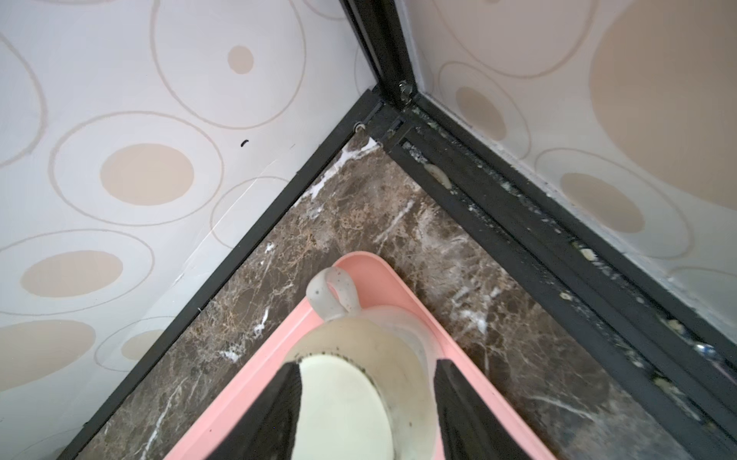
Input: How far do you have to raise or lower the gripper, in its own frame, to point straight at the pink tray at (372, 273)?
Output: 41 mm down.
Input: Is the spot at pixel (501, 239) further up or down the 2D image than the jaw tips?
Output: Up.
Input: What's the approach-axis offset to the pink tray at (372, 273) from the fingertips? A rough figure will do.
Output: 113 mm.
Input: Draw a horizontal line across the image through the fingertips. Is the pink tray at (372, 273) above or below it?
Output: Above.
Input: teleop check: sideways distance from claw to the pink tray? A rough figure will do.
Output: 6 mm to the right.
